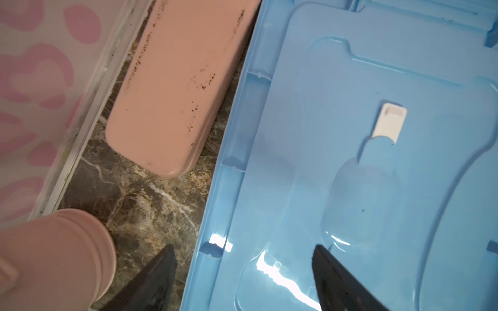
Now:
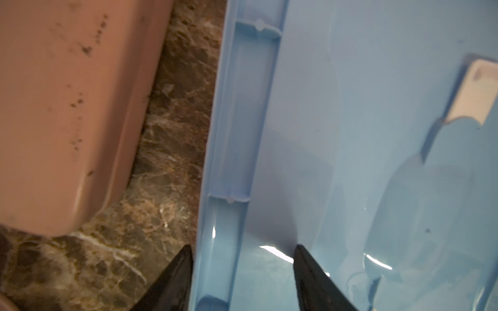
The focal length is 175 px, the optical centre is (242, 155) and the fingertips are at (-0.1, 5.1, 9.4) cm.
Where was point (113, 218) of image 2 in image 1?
[184, 183]
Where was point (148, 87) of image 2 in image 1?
[219, 106]
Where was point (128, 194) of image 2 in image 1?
[195, 168]
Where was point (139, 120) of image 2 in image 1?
[211, 123]
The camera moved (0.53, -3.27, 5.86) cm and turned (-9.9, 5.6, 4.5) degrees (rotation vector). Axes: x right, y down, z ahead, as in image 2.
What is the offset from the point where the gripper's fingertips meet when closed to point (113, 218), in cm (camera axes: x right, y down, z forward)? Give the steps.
Match in image 1: (184, 183)
Lens distortion: small
With the camera's turn undone = (184, 183) rotated by (9.9, -5.6, -4.5) degrees = (167, 158)
Disparity in y = 158 - 218 = -60 px
Pixels from centre = 158 - 155 = 3 px
Depth = (focal length · move down - pixels from centre · move ahead) / disparity = (175 · (-3.27) - 3 · 5.86) / (-60) = (-572.25 - 17.58) / (-60) = -589.83 / (-60) = 9.8 cm
Right of the camera ≈ -7.3 cm
Down from the camera ≈ 3.3 cm
Offset = (right, down, depth) - fingertips = (-7.3, 3.3, 9.8) - (-0.1, 5.1, 9.4) = (-7.2, -1.8, 0.4) cm
Would closing now pinch that exact spot? no
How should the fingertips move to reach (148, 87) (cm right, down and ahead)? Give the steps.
Match in image 1: (219, 106)
Lens distortion: small
With the camera's turn undone = (219, 106) rotated by (9.9, -5.6, -4.5) degrees = (194, 73)
Disparity in x = 194 - 148 = 46 px
Pixels from centre = 194 - 242 = -48 px
Depth = (focal length · move right - pixels from centre · move ahead) / disparity = (175 · 0.53 - (-48) · 5.86) / 46 = (92.75 - (-281.28)) / 46 = 374.03 / 46 = 8.1 cm
Right of the camera ≈ -4.4 cm
Down from the camera ≈ -2.9 cm
Offset = (right, down, depth) - fingertips = (-4.4, -2.9, 8.1) - (-0.1, 5.1, 9.4) = (-4.3, -8.0, -1.3) cm
Would closing now pinch that exact spot? no
